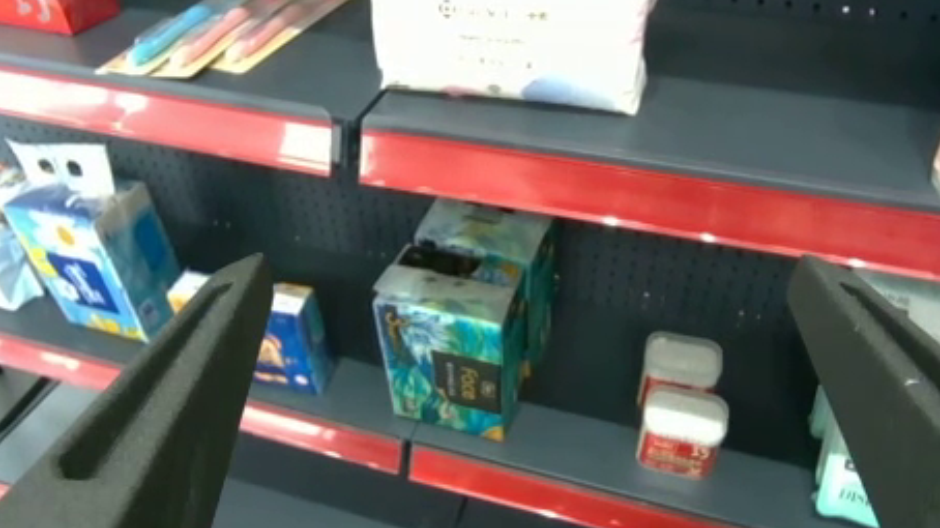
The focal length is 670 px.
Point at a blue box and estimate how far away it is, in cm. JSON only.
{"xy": [96, 243], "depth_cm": 72.7}
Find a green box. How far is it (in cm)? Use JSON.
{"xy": [450, 326], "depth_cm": 63.4}
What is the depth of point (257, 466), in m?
1.090
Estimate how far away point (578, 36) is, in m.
0.449
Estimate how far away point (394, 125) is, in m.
0.475
